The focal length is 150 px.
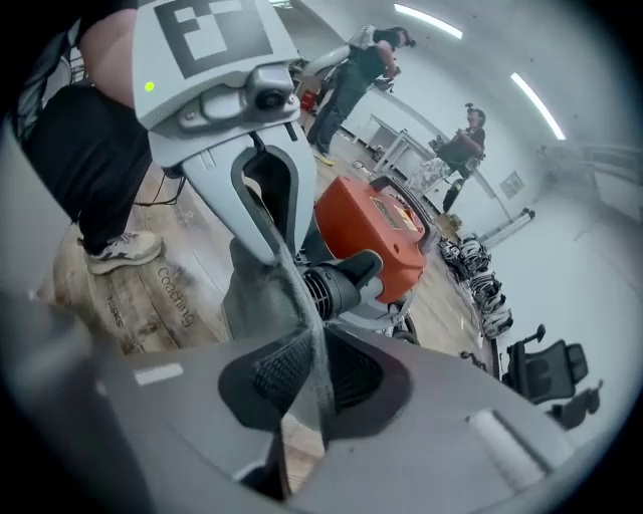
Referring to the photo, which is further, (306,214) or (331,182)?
(331,182)

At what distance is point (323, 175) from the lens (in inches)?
46.64

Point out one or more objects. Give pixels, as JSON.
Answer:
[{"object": "black ribbed port", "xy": [337, 279]}]

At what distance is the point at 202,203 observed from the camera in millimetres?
529

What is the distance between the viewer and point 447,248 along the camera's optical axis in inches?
63.61

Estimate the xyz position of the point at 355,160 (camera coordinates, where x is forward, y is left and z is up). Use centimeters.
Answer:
(204.6, -50.8, 138.6)

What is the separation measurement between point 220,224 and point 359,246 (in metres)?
0.569

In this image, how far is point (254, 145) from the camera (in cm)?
9.8

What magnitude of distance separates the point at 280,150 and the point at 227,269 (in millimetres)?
470

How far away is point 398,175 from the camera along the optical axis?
3256mm

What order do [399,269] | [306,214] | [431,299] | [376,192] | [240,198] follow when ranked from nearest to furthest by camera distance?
1. [240,198]
2. [306,214]
3. [399,269]
4. [376,192]
5. [431,299]

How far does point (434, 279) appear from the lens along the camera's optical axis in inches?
46.87

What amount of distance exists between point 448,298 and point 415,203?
1510 millimetres

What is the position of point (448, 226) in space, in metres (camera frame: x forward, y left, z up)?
(2.868, -2.929, 0.599)

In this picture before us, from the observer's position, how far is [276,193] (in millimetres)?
135

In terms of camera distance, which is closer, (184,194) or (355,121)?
(184,194)

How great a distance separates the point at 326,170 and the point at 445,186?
3.507 m

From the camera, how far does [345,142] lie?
2591mm
